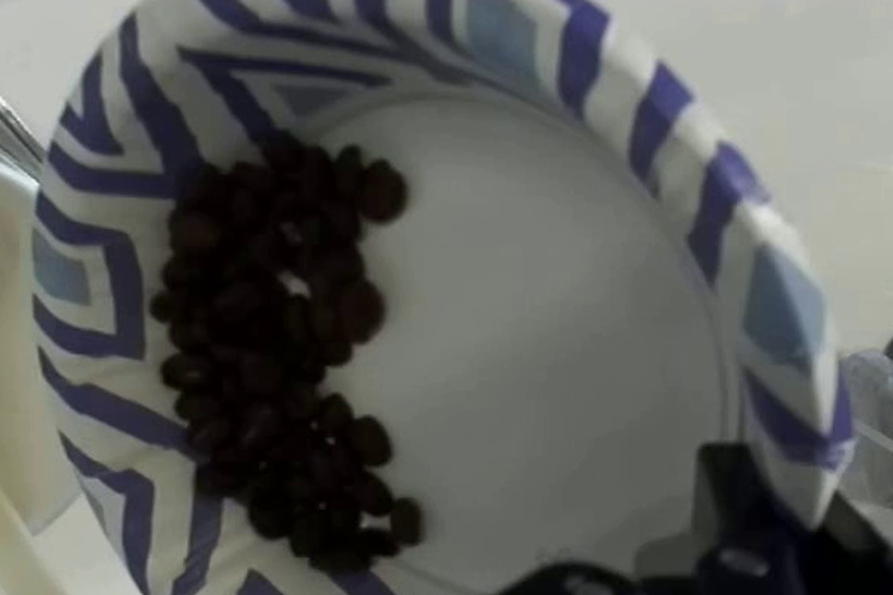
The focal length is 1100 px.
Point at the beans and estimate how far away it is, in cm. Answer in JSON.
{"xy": [261, 351], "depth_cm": 20.2}
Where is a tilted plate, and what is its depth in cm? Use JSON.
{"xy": [532, 310], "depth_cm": 18.9}
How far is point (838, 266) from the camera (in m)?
0.534
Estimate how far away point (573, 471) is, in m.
0.196
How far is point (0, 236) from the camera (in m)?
0.265
